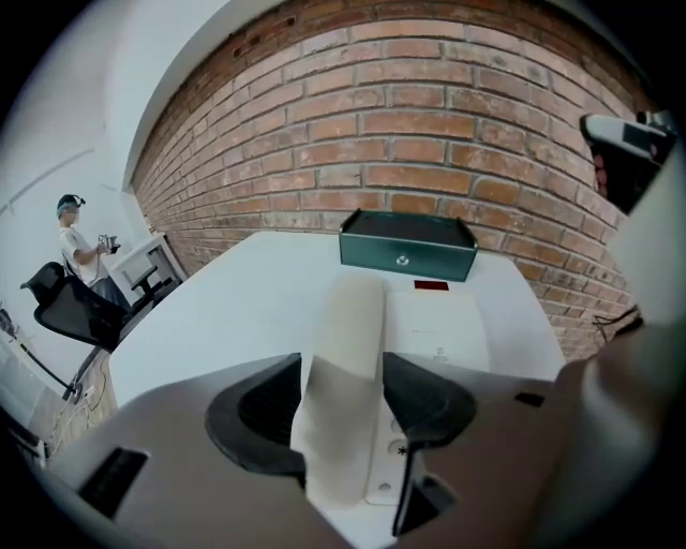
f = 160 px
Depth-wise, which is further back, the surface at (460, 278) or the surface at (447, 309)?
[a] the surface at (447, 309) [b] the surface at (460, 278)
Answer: b
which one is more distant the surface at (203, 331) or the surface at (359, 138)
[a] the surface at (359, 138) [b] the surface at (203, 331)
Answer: a
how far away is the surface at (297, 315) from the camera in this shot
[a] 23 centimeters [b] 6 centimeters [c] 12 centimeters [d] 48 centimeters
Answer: a
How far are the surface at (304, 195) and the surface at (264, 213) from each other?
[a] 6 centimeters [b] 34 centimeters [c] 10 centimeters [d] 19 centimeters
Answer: d
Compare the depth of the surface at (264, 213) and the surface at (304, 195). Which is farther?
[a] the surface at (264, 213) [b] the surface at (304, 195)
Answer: a
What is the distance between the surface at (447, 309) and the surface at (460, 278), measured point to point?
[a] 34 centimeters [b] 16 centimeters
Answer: b
